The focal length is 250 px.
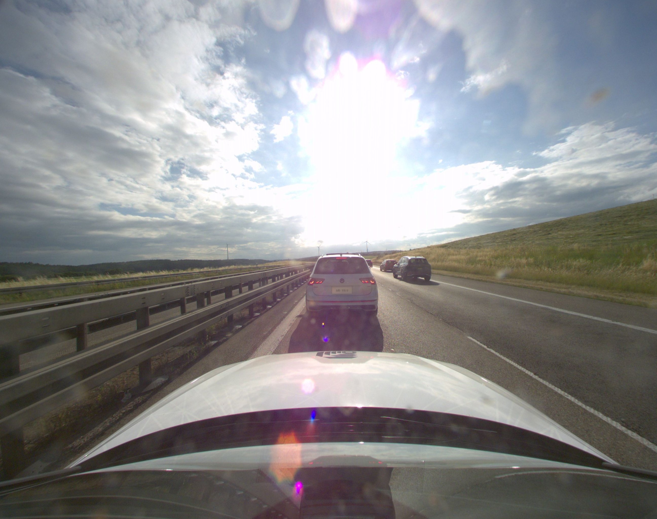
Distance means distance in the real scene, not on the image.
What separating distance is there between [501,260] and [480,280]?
1772 cm

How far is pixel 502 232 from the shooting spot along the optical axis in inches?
3078

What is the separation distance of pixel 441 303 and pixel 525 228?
79.1 meters

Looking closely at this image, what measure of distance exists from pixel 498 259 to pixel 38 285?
4178 cm

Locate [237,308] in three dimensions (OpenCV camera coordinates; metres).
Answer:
(-2.05, 1.07, 5.27)

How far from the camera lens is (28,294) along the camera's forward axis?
42.6 feet

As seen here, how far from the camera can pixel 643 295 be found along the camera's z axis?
9417 millimetres

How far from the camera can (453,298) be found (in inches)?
356

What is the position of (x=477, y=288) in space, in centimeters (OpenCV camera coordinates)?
(710, 148, 1206)

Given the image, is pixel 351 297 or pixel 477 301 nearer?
pixel 351 297

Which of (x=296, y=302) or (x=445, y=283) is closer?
(x=296, y=302)

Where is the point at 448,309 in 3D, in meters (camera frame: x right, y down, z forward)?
(3.35, 1.47, 7.18)

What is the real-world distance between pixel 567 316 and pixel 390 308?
4355 mm

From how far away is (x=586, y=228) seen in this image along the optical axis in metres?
40.2

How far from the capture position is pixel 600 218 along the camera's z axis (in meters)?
48.4

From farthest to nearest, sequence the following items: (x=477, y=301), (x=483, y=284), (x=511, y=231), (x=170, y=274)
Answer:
(x=511, y=231) > (x=170, y=274) > (x=483, y=284) > (x=477, y=301)

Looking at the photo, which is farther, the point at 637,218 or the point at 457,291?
the point at 637,218

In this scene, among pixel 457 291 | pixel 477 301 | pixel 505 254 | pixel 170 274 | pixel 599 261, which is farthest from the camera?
pixel 505 254

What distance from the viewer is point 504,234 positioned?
222 feet

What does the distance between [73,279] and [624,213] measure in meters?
78.4

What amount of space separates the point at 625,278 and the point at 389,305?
1247 centimetres

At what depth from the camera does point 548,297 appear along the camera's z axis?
9312 millimetres

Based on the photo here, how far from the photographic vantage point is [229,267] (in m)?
36.9
